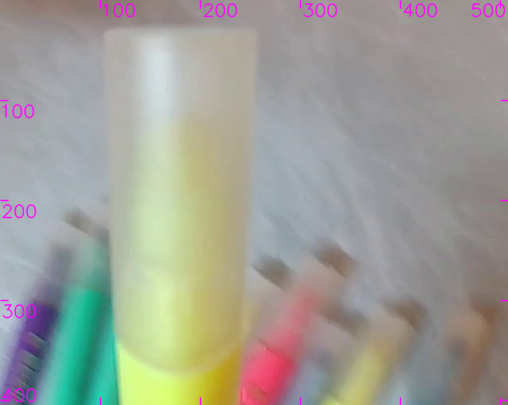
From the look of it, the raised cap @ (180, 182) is 2 inches from the camera.
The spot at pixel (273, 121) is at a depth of 10 inches.
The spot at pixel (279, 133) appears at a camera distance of 9 inches.
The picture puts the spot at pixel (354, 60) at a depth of 9 inches.
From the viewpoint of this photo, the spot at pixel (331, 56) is 10 inches away.
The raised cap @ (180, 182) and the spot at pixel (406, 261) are 7 inches apart.
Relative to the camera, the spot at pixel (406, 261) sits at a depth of 8 inches.
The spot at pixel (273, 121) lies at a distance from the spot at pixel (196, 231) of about 7 inches.
